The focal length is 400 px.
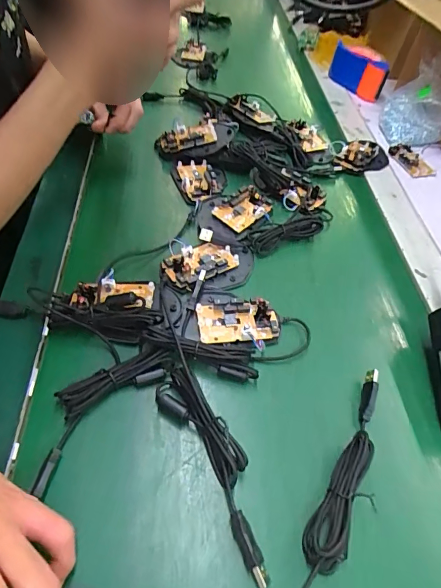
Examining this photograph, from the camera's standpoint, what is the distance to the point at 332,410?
1.188 feet

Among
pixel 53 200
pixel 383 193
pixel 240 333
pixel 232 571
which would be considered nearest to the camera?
pixel 232 571

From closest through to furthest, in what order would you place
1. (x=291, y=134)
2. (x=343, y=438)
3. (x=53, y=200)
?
(x=343, y=438) → (x=53, y=200) → (x=291, y=134)

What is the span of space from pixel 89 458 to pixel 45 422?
51 mm

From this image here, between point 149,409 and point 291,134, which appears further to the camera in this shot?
point 291,134

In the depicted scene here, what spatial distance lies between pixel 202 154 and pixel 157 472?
0.46 m

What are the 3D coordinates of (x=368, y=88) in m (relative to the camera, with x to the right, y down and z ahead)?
(0.317, -0.440, 0.860)

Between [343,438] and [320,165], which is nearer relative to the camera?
[343,438]

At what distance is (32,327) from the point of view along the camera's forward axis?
39.1cm

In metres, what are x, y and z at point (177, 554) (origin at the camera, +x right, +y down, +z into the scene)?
(-0.030, 0.181, 0.279)

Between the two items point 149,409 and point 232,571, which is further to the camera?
point 149,409

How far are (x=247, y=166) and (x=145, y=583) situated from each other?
1.662 ft

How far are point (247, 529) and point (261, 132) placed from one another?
581 millimetres

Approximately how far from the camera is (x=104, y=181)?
1.887 feet

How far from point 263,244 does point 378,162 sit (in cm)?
30.2

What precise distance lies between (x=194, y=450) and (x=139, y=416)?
0.180 ft

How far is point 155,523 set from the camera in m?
0.29

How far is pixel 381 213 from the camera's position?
0.56m

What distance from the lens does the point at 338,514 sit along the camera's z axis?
0.937 ft

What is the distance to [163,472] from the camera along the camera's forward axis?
0.31 metres

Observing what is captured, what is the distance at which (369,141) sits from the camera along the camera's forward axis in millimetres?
686

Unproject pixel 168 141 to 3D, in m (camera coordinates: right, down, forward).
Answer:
(-0.080, -0.235, 0.619)

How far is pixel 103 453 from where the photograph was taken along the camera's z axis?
0.32m
